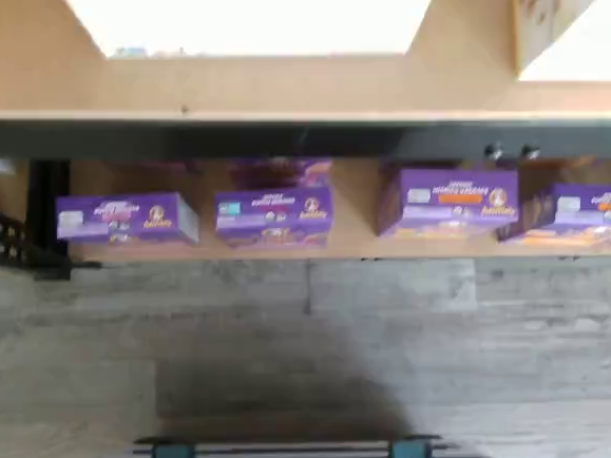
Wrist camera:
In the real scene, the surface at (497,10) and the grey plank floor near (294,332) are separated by 75.3 cm, point to point.
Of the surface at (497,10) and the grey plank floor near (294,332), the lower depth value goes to the surface at (497,10).
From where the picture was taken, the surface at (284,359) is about 99.7 cm away.
